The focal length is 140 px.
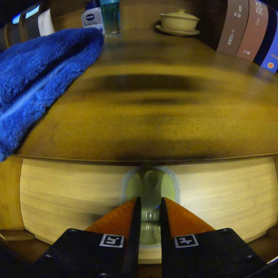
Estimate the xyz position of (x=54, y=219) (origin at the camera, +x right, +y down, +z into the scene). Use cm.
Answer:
(-14.0, 14.2, 15.7)

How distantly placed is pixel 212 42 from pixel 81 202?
350 millimetres

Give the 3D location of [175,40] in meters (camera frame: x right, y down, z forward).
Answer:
(0.054, -0.186, 0.172)

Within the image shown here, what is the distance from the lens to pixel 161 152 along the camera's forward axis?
79 millimetres

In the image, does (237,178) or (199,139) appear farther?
(237,178)

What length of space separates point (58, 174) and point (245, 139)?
24.1cm

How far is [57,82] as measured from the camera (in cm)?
10.1

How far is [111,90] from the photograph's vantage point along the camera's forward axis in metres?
0.108

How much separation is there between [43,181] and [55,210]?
58 mm

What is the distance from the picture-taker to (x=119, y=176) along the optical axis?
178 millimetres

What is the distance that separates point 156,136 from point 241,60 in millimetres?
219

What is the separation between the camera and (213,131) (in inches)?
3.30

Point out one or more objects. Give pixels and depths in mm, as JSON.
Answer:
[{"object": "handle", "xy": [150, 183], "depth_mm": 143}, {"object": "countertop", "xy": [175, 110], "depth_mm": 93}]

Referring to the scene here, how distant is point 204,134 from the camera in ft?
0.273

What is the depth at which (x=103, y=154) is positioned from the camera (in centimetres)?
8.1

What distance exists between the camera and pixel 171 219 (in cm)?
9.2

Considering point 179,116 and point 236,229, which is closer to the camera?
point 179,116
